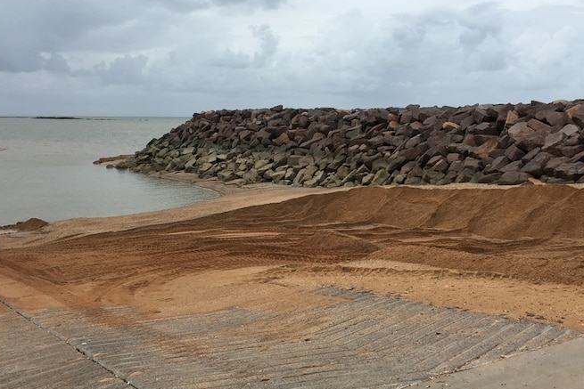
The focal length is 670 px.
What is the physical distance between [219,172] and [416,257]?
23.3 m

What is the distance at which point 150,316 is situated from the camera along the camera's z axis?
8305 mm

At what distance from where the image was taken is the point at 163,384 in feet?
18.4

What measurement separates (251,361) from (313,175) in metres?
21.2

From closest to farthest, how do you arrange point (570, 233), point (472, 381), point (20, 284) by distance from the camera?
1. point (472, 381)
2. point (20, 284)
3. point (570, 233)

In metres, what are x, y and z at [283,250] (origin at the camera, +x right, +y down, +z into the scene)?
(-0.16, 1.15, 13.72)

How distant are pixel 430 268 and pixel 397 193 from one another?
670 cm

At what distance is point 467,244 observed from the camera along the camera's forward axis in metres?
13.6

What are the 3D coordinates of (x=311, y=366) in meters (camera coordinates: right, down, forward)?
(0.18, 1.56, 6.06)

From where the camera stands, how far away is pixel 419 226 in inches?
618

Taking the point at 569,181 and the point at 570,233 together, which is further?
the point at 569,181

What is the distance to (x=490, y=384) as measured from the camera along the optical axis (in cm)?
550

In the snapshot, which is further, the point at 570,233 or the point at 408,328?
the point at 570,233

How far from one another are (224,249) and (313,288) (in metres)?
4.74

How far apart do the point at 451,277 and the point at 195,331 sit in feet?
14.6

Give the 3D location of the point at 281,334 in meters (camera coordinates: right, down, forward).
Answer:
(-0.12, 1.51, 7.22)

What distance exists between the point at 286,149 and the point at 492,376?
27.1 meters

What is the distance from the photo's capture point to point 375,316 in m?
7.79

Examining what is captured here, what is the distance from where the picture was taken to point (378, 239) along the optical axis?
14587 millimetres

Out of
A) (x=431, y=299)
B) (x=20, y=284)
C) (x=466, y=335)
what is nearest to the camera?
(x=466, y=335)

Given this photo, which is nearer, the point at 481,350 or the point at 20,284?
the point at 481,350

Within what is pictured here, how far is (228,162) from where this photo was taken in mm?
35166

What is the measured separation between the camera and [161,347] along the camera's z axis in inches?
266
